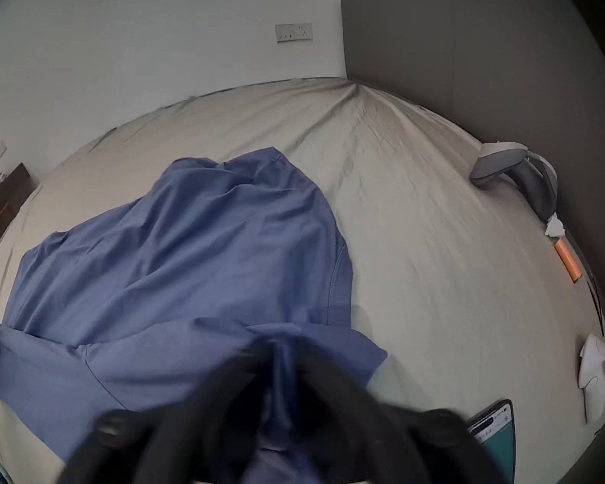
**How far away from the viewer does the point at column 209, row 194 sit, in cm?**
22.8 cm.

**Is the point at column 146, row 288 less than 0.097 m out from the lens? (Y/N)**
N.

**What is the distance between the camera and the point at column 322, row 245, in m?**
0.195 m.

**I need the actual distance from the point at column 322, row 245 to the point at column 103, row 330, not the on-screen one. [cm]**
23.6 cm.

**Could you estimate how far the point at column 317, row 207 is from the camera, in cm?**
22.4 cm.

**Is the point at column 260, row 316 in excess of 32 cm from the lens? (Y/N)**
N.

